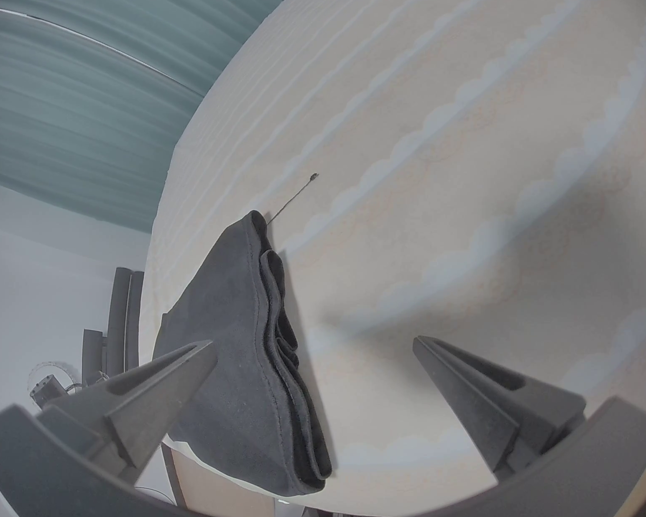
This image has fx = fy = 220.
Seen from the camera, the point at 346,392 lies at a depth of 4.7 in.
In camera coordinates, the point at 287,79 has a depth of 10.1 in.
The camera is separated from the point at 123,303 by 60.0 in.
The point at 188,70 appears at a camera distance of 35.2 in.
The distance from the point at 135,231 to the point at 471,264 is 107.0 in.
